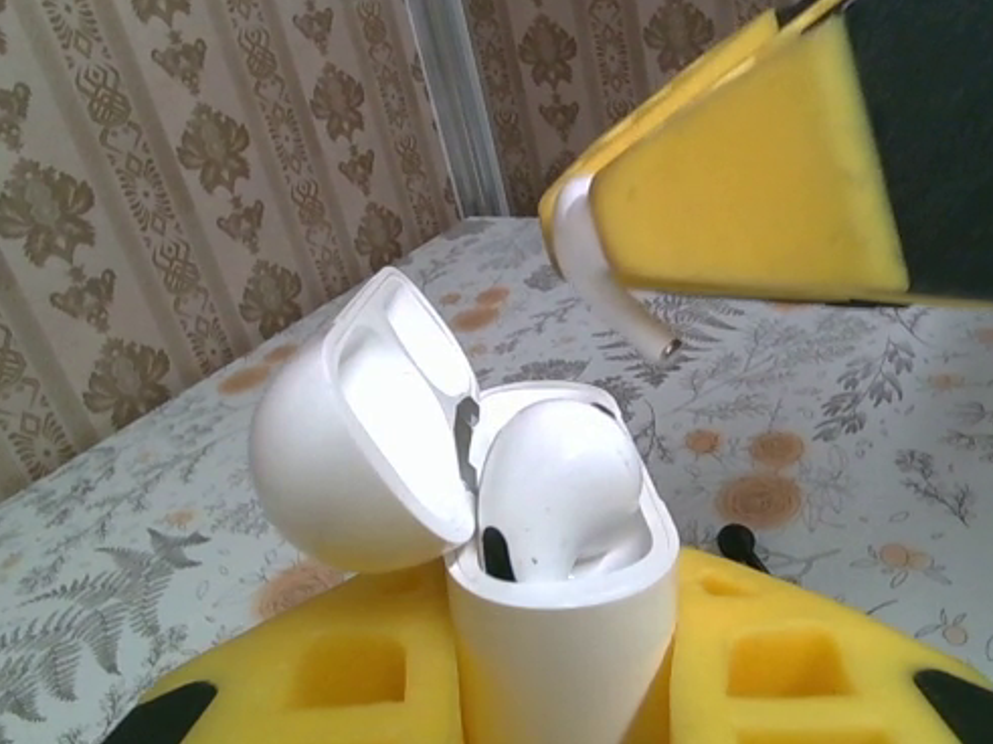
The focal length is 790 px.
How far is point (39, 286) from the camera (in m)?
0.530
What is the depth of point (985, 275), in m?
0.100
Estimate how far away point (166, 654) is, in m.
0.354
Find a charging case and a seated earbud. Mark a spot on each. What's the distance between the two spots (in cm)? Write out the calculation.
Charging case: at (565, 666), depth: about 6.4 cm
Seated earbud: at (551, 474), depth: about 6.9 cm
Difference in the image plane: about 1.5 cm
Depth difference = 6.9 - 6.4 = 0.5 cm
Straight-line distance = sqrt(difference in the image plane^2 + depth difference^2) = sqrt(1.5^2 + 0.5^2) = 1.6 cm
